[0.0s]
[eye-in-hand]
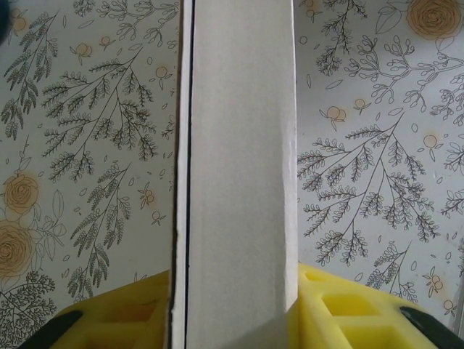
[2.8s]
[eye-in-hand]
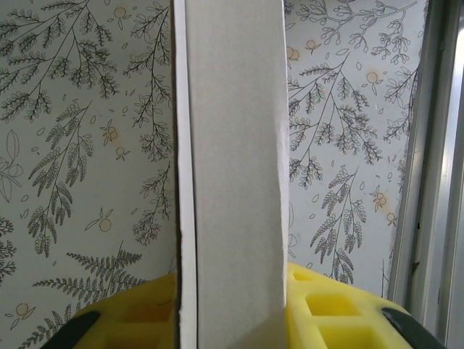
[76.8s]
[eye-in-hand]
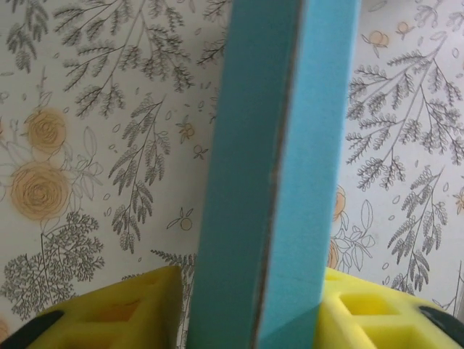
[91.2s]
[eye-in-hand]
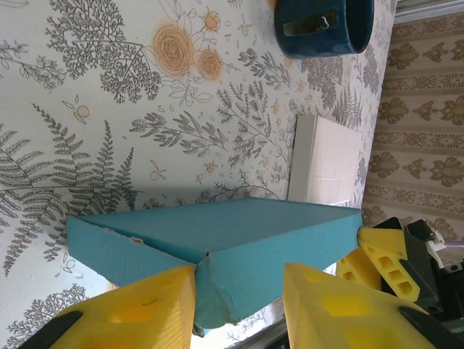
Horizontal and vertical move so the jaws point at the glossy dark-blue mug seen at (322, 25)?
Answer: 82 mm to the right / 83 mm up
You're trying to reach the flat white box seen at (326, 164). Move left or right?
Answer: right
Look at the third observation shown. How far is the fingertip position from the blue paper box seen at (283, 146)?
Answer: 50 mm
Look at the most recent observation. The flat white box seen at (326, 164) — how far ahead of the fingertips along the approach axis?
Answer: 319 mm
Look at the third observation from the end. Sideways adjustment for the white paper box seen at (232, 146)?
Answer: 2 mm to the left
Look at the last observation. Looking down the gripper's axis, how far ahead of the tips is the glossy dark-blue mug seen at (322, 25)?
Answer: 234 mm
